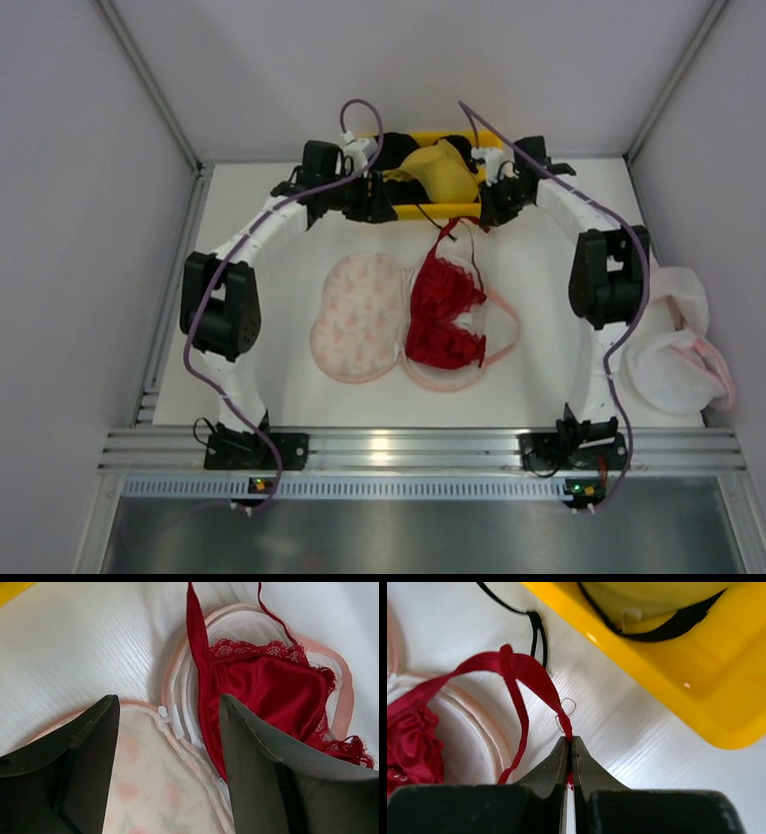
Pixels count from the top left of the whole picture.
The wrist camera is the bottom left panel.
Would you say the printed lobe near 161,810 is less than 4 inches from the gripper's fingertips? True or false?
false

